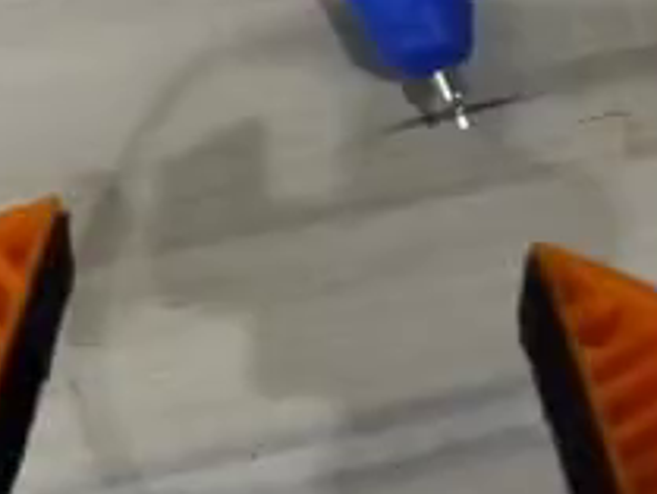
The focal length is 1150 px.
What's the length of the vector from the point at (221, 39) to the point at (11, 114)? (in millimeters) 89
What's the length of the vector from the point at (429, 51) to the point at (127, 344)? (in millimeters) 165
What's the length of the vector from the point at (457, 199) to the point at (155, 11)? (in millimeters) 144
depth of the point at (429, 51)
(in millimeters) 430
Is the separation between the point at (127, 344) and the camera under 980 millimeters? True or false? true
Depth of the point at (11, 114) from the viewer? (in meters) 0.447
